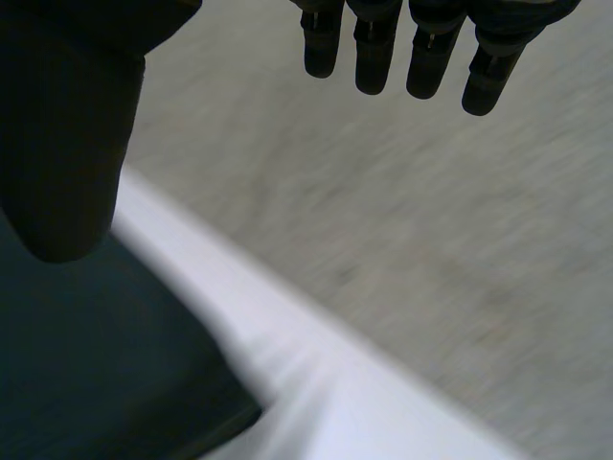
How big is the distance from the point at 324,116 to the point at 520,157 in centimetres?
26.6

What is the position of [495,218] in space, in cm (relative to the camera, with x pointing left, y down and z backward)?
(-25.1, -1.0, -48.9)

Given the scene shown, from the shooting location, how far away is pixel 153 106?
63.4 centimetres

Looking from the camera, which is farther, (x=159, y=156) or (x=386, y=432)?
(x=159, y=156)

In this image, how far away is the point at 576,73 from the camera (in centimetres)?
45.2

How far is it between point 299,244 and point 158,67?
0.380 m

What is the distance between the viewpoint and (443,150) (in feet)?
1.648

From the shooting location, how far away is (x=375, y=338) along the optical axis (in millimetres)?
556

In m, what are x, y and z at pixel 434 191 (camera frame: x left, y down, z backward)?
(-0.178, -0.048, -0.511)

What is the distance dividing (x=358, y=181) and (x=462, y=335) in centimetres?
25.7

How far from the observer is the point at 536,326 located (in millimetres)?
485

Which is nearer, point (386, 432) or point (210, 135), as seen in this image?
point (386, 432)

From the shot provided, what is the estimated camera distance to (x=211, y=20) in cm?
59.0

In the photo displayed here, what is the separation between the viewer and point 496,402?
1.676 feet

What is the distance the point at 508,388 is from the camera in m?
0.504

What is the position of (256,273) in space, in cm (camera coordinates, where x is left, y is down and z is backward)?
(7.3, 7.2, -58.7)

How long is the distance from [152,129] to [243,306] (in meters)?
0.346

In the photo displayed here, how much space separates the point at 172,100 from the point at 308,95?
23.5 centimetres

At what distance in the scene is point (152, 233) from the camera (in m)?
0.549

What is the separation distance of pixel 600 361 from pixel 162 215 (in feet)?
2.071
